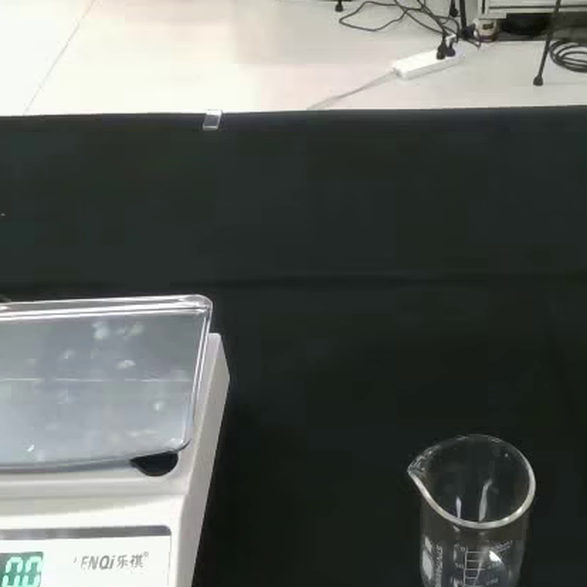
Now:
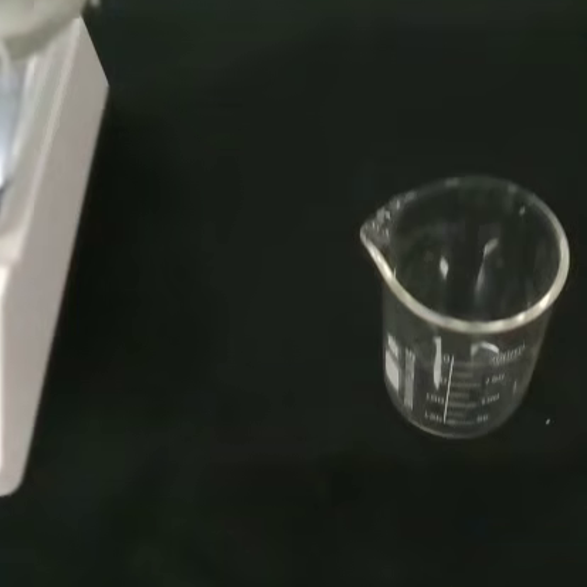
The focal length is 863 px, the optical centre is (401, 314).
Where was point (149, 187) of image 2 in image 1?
[258, 446]
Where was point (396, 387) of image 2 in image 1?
[429, 576]
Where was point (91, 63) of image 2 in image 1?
[223, 365]
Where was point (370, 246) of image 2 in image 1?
[414, 477]
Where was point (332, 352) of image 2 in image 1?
[385, 556]
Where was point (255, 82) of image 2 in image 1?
[328, 375]
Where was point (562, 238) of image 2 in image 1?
[530, 471]
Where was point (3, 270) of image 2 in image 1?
[180, 498]
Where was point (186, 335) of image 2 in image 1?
[286, 545]
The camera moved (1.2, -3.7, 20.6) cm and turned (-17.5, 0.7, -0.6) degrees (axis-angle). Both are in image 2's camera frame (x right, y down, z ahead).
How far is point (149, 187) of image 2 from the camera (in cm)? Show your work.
Same point in image 1: (258, 446)
Lens distortion: small
Corrected for the turn = (258, 446) rotated by (17.5, -0.7, 0.6) degrees = (247, 179)
Disparity in x = 247 - 149 = 98 px
Pixels from centre = 247 - 401 = -154 px
Depth = (focal length * move right - pixels from centre * move ahead) / disparity = (863 * 1.2 - (-154) * 20.6) / 98 = (1035.6 - (-3172.4)) / 98 = 4208 / 98 = 42.9 cm
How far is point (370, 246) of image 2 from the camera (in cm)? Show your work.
Same point in image 1: (414, 477)
Lens distortion: small
Corrected for the turn = (414, 477) rotated by (17.5, -0.7, 0.6) degrees = (403, 211)
Disparity in y = 211 - 246 = -35 px
Pixels from centre = 211 - 314 = -103 px
Depth = (focal length * move down - pixels from centre * move ahead) / disparity = (863 * (-3.7) - (-103) * 20.6) / (-35) = (-3193.1 - (-2121.8)) / (-35) = -1071.3 / (-35) = 30.6 cm
